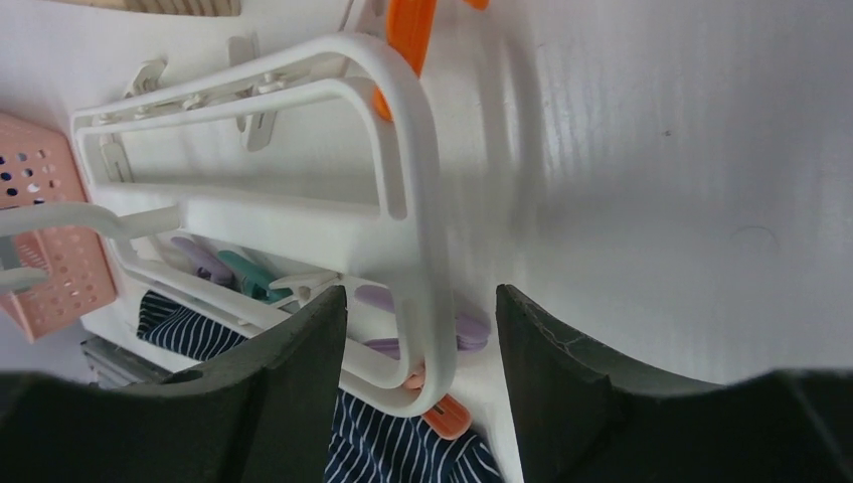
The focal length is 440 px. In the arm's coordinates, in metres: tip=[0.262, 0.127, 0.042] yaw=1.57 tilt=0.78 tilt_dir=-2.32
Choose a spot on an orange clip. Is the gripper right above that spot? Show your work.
Orange clip: at (406, 25)
Where the gripper would land: (419, 291)
Gap right in the picture ~ -0.008 m
Gap up in the picture ~ 0.083 m
Picture right, in the arm's axes = (cos(yaw), sin(yaw)) = (cos(1.57), sin(1.57)) = (0.001, 1.000)
Picture up, in the arm's axes = (-sin(yaw), cos(yaw)) = (-1.000, 0.001)
Move = gap right * picture right + gap up * picture up = -0.008 * (0.001, 1.000) + 0.083 * (-1.000, 0.001) = (-0.083, -0.008) m
Goal = tip + move = (0.262, 0.127) + (-0.083, -0.008) = (0.179, 0.119) m
Length of the move = sqrt((-0.083)**2 + (-0.008)**2) = 0.083 m
Lined up (within 0.02 m)? 0.083 >= 0.02, so no
